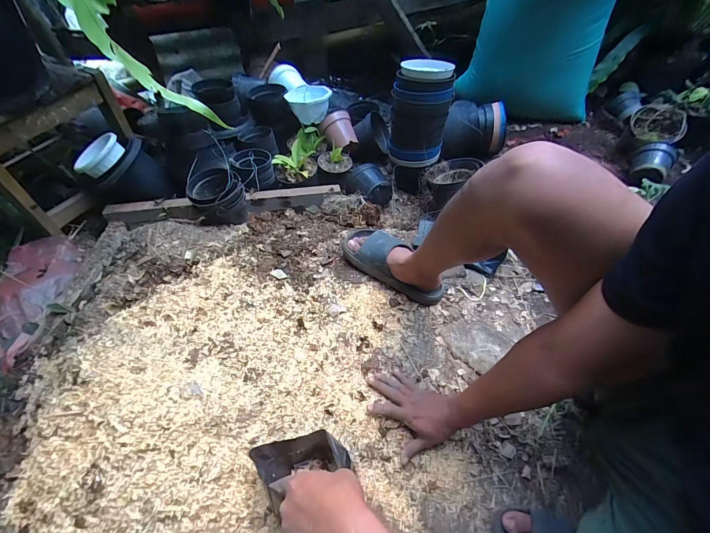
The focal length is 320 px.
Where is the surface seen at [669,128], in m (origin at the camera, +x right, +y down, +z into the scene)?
(1.149, -0.505, 1.163)

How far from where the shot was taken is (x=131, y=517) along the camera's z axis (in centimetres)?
43.3

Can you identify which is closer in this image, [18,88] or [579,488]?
[579,488]

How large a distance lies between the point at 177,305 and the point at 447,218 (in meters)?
0.530

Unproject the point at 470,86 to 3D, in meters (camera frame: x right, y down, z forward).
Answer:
(0.486, -0.762, 1.346)

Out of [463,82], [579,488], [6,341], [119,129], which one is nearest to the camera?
[579,488]

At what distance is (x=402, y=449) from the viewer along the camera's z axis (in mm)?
593

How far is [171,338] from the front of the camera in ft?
1.698

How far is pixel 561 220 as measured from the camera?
13.44 inches

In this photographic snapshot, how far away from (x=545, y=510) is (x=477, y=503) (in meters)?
0.108

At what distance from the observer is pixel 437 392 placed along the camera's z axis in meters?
0.657

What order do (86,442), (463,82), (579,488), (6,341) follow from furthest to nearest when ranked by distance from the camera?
(463,82) → (6,341) → (579,488) → (86,442)

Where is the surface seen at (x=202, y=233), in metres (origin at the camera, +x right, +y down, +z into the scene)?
(-0.423, -0.091, 0.881)

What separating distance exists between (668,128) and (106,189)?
6.415 feet

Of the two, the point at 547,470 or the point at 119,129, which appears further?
the point at 119,129

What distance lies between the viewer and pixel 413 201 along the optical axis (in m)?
1.201

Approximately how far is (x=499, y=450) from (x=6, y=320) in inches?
46.03

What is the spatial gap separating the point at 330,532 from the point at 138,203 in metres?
1.074

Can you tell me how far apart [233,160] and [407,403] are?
0.902 metres

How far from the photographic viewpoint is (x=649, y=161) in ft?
3.507

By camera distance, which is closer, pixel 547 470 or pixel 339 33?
pixel 547 470

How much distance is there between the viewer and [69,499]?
0.431 meters

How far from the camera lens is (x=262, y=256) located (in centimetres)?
87.1
